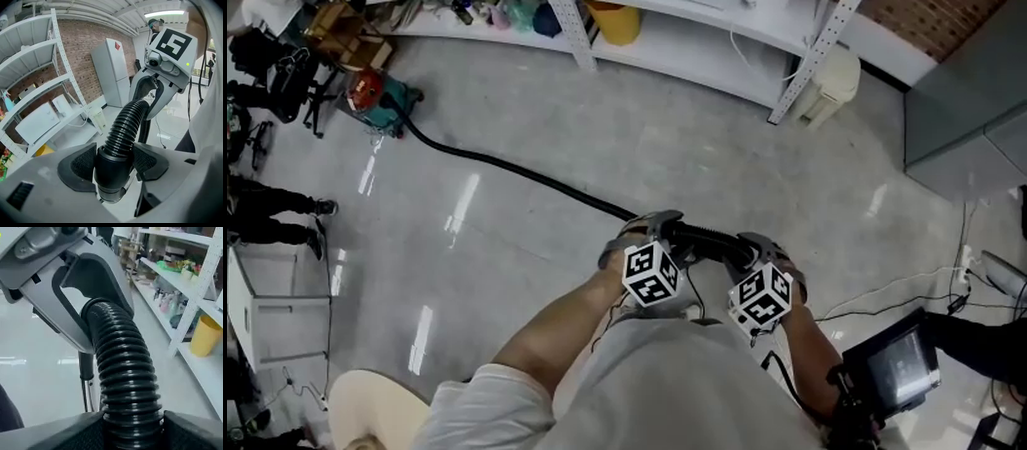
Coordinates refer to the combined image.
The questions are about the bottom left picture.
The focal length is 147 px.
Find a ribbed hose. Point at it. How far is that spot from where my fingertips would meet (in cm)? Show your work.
Where the fingertips would meet: pixel (124, 411), depth ≈ 10.7 cm
Ribbed hose: pixel (129, 421), depth ≈ 9.4 cm
Forward = object depth - fingertip depth = 9.4 - 10.7 = -1.3 cm
Right of the fingertips ≈ 0.4 cm
Down from the fingertips ≈ 0.1 cm
Total distance = sqrt(forward^2 + right^2 + down^2) = sqrt((-1.3)^2 + 0.4^2 + 0.1^2) = 1.4 cm
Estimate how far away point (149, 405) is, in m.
0.100
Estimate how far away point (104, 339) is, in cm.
11.2
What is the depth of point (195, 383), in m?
1.151
